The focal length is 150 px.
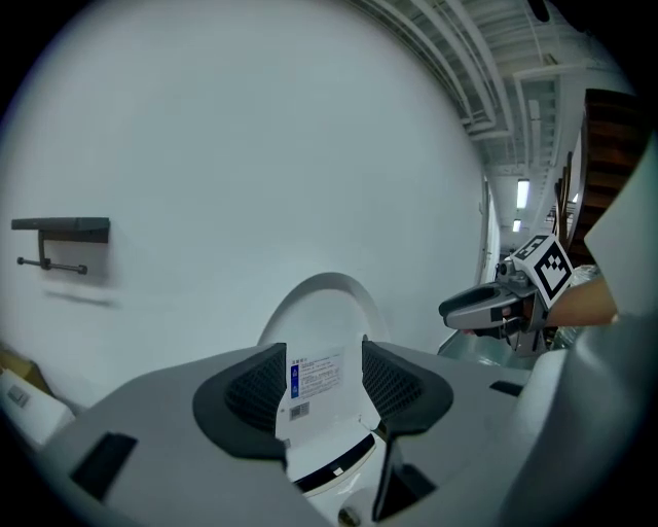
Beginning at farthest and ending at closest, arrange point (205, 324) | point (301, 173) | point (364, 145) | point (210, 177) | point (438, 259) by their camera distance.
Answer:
point (438, 259)
point (364, 145)
point (301, 173)
point (205, 324)
point (210, 177)

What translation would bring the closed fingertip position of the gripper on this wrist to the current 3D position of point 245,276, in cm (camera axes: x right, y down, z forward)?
(-18.3, -2.9, 19.5)

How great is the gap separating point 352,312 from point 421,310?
557mm

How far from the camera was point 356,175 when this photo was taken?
1.342 ft

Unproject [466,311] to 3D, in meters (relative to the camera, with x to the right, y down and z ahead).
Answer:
(0.178, 0.061, 0.158)

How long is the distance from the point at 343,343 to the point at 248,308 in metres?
0.237

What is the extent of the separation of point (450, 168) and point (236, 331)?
134.1 centimetres

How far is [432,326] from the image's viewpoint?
855mm

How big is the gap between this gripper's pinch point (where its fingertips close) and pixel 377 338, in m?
0.342

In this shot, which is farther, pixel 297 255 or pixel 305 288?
pixel 297 255

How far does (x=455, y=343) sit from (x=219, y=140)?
213.4 cm

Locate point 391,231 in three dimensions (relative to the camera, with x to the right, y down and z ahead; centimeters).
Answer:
(21.8, -11.6, 51.0)

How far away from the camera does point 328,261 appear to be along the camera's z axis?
402 mm

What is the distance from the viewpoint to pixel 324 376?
31.5cm

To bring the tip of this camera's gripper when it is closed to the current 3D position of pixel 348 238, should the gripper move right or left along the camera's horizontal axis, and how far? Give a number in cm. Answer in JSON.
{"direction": "right", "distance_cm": 4.7}

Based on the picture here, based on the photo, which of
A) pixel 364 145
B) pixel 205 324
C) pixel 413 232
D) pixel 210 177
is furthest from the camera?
pixel 413 232

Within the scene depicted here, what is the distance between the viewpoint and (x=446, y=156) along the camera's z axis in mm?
721

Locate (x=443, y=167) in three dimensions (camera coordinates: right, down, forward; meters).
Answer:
(0.672, -0.568, 0.697)

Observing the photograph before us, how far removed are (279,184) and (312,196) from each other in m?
0.082

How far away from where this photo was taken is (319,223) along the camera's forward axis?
0.375 metres

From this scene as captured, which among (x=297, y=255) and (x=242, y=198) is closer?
(x=242, y=198)

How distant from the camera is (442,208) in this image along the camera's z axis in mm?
712

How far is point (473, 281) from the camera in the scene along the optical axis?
4.533ft

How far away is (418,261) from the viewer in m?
0.633

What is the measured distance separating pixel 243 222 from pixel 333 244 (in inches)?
8.73

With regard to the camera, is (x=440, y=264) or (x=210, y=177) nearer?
(x=210, y=177)

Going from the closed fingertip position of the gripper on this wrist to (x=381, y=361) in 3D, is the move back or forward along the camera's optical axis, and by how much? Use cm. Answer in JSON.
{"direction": "back", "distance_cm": 3.6}
